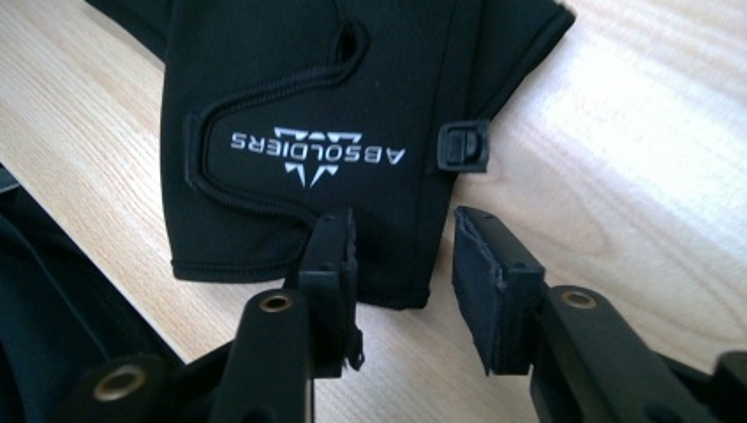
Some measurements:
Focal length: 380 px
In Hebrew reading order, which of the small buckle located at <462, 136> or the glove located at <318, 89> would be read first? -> the small buckle
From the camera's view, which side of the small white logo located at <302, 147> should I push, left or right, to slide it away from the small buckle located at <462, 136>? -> right
